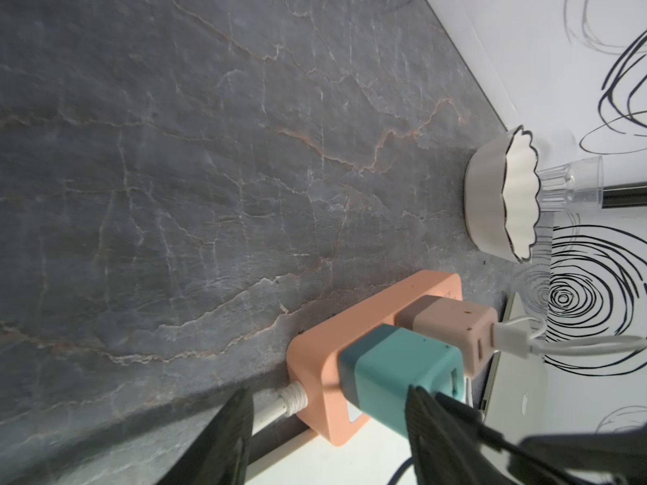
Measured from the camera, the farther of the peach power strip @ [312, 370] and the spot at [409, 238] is the spot at [409, 238].
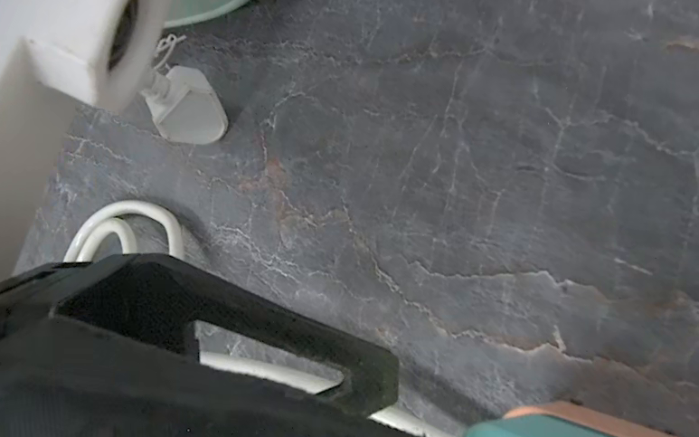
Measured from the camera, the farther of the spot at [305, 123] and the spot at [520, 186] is the spot at [305, 123].
